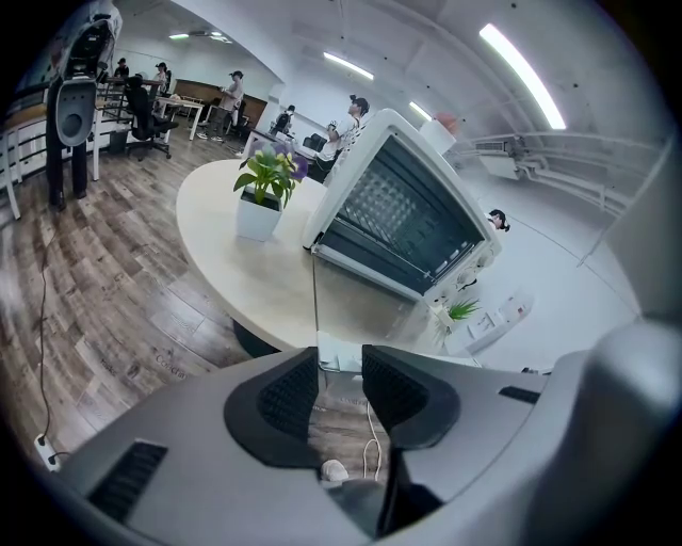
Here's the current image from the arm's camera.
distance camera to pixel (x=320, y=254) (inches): 11.7
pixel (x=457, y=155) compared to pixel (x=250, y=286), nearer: pixel (x=250, y=286)
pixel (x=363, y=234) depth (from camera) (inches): 12.1
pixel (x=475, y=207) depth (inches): 9.4
